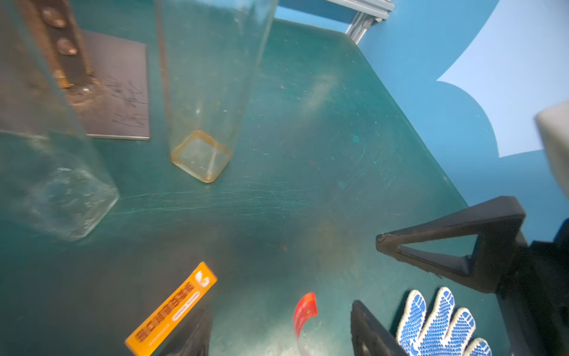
the orange sticker at pixel (166, 316) separation from fingertips = 12.1 cm
